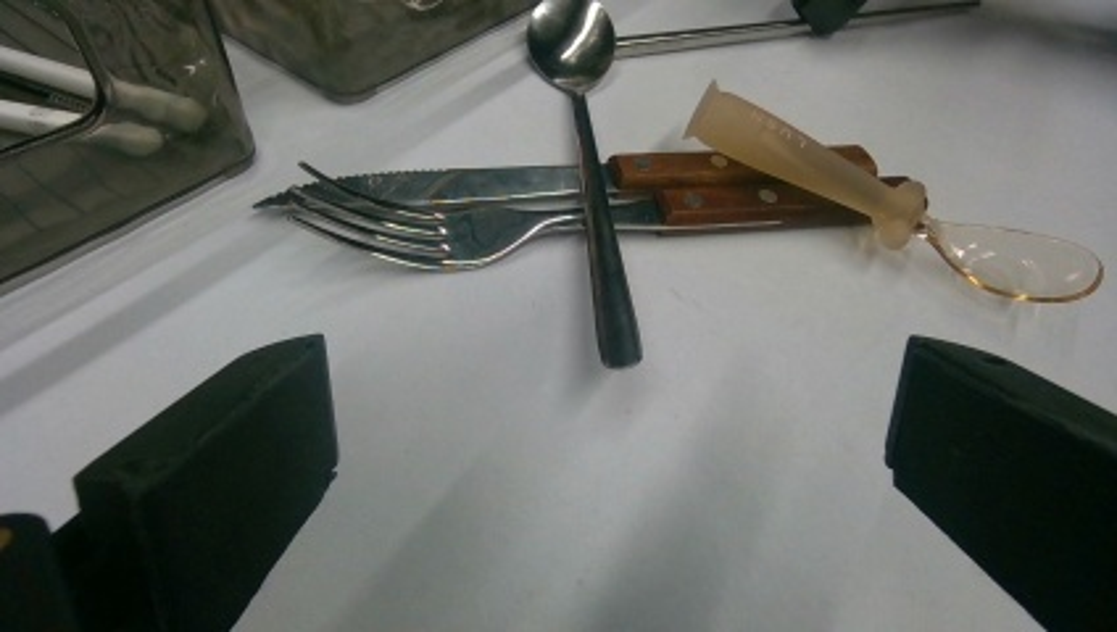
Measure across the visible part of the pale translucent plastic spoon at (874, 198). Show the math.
True span ≈ 12.9 cm
Edge pixels: (694, 119), (1090, 293)
Span in the image = sqrt((1090 - 694)^2 + (293 - 119)^2) = 433 px
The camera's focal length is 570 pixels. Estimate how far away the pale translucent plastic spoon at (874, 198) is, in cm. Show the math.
Distance from the camera = focal length * true span / span in the image = 570 * 12.9 / 433 = 17.0 cm
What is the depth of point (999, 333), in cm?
17.4
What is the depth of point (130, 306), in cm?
14.4
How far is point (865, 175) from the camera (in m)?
0.181
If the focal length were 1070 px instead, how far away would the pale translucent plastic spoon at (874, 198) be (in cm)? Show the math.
Distance from the camera = focal length * true span / span in the image = 1070 * 12.9 / 433 = 31.9 cm
